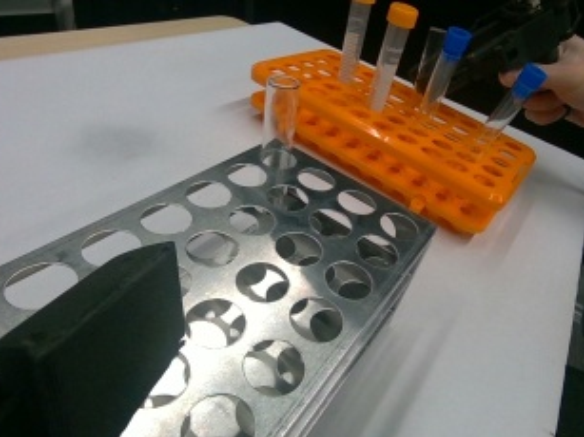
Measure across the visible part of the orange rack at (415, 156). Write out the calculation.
Physical size ≈ 23.7 cm
Opposite edges: (251, 69), (508, 198)
Size in the image = √((508 - 251)² + (198 - 69)²) = 288 px
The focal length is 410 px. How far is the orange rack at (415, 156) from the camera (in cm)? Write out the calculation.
Distance from the camera = focal length · physical size / size in the image = 410 · 23.7 / 288 = 33.7 cm
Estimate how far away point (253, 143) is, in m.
0.354
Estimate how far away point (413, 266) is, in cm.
18.7
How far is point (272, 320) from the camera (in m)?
0.135
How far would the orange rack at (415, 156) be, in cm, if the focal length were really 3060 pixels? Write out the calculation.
Distance from the camera = focal length · physical size / size in the image = 3060 · 23.7 / 288 = 251.8 cm
